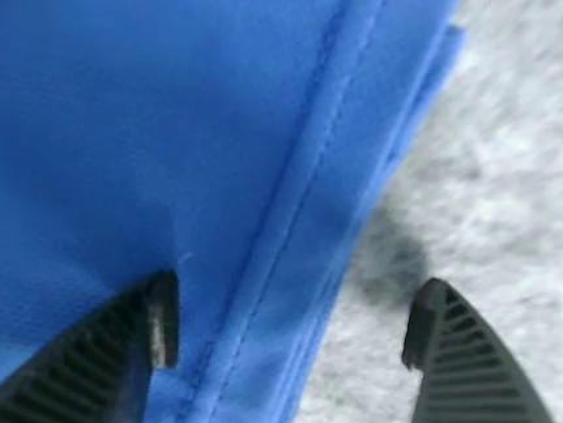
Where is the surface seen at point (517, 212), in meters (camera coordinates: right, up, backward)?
(0.049, 0.000, -0.126)

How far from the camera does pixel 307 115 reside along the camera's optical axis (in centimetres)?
12.0

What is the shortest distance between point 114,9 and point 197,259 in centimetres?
5.4

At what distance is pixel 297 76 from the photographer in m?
0.12

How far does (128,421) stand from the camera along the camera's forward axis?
0.10m

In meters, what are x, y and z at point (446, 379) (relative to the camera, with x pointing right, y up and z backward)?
(0.026, -0.027, -0.098)

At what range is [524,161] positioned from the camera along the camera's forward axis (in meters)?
0.12

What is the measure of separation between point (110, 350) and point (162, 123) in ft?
0.14

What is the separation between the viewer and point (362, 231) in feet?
0.42

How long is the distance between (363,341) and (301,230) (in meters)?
0.03

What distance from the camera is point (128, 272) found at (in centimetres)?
12.2

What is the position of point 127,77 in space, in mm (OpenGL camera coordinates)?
(-30, 26, -114)

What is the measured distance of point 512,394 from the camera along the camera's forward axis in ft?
0.30

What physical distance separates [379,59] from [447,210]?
0.114 ft

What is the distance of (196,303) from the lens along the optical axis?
130mm

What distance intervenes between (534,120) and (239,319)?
0.07 metres

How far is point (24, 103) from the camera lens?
11.5cm

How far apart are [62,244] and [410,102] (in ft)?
0.25
